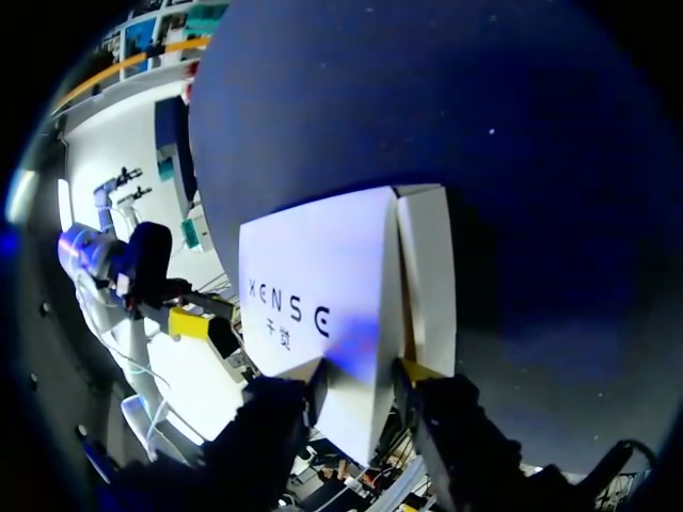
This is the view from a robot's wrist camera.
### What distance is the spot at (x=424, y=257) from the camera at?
roughly 0.093 meters

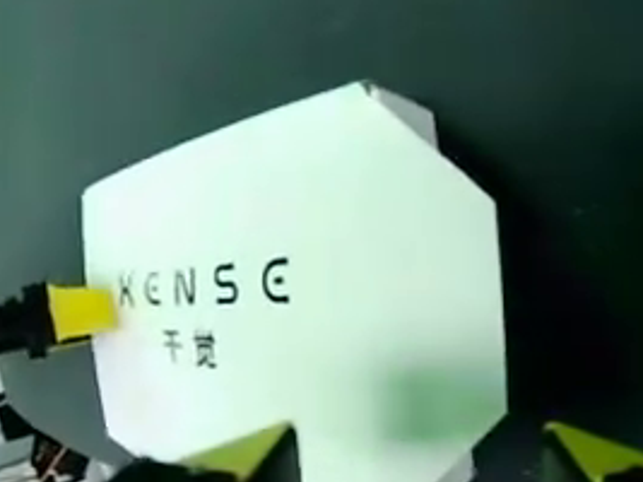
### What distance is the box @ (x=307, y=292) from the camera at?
roughly 0.164 meters

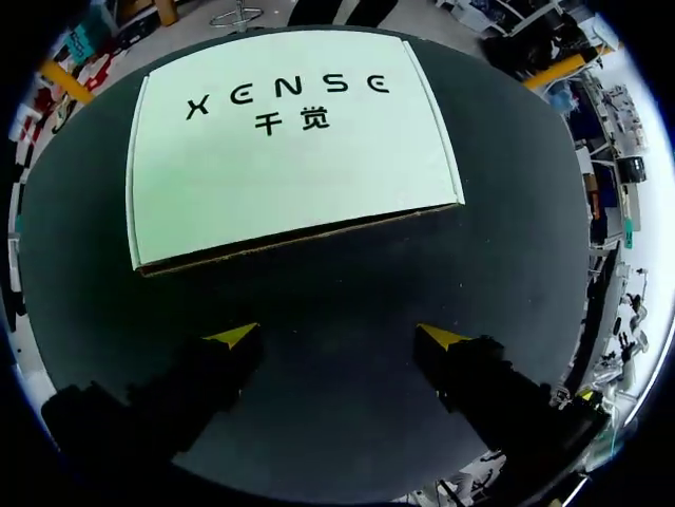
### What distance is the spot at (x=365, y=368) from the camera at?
roughly 0.155 meters

